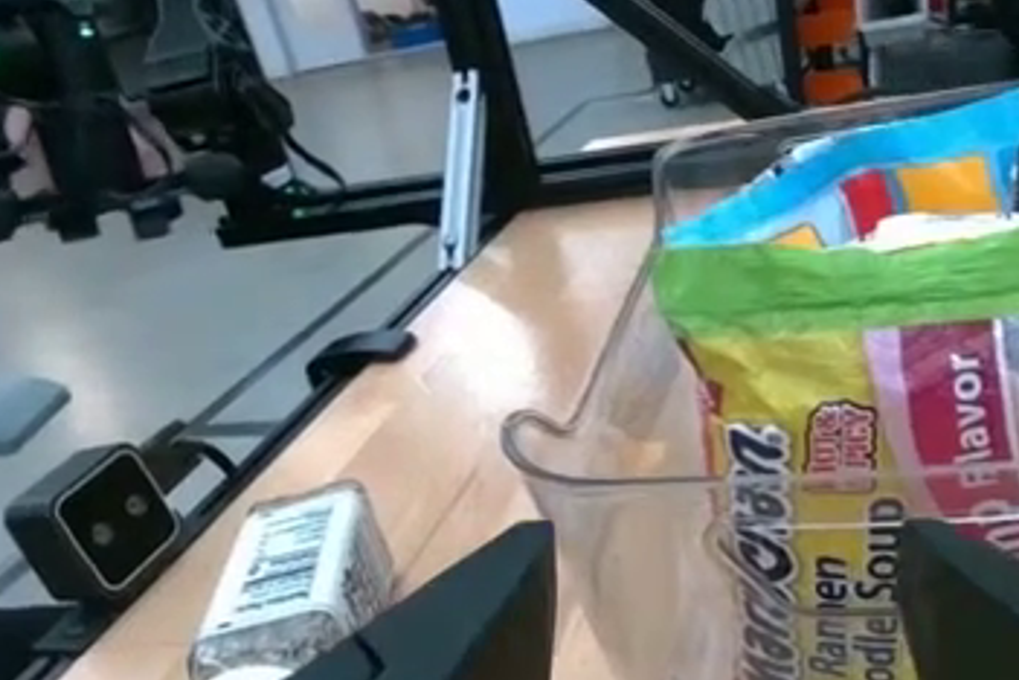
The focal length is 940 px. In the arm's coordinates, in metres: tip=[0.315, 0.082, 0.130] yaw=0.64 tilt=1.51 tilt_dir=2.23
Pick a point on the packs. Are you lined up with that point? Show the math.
Packs: pixel (976, 419)
Spot straight below the gripper: below the image
Offset right in the image ≈ 0.042 m
Offset up in the image ≈ 0.043 m
Image right, in the arm's axes = (cos(yaw), sin(yaw)) = (cos(0.64), sin(0.64)) = (0.802, 0.597)
Image up, in the arm's axes = (-sin(yaw), cos(yaw)) = (-0.597, 0.802)
Move = offset right × image right + offset up × image up = 0.042 × (0.802, 0.597) + 0.043 × (-0.597, 0.802) = (0.008, 0.060) m
New position = tip + move = (0.315, 0.082) + (0.008, 0.060) = (0.323, 0.142) m
Length of the move = √(0.008² + 0.060²) = 0.061 m
Lined up (within 0.02 m)? 0.061 ≥ 0.02, so no
